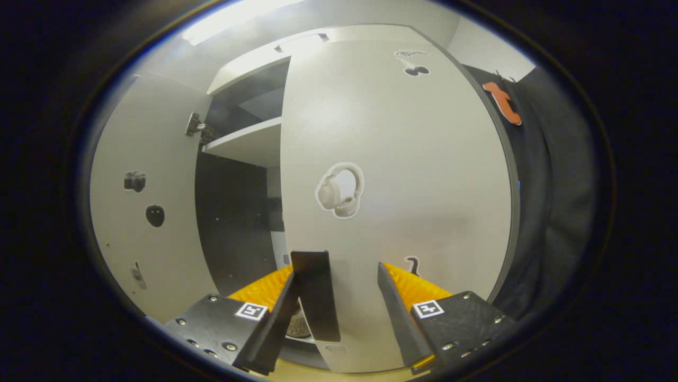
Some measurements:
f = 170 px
Prompt: For this image, is the surface at column 252, row 84 less than 20 cm away from the camera?
Response: no

Prompt: For this image, is the surface at column 468, row 225 less than 20 cm away from the camera?
Response: yes

Prompt: For this image, is the surface at column 450, row 208 less than 6 cm away from the camera?
Response: no

Prompt: For this image, is the surface at column 225, row 270 less than 50 cm away from the camera?
Response: yes

